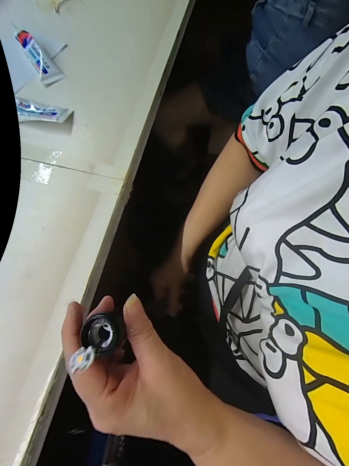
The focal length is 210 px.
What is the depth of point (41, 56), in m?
0.335
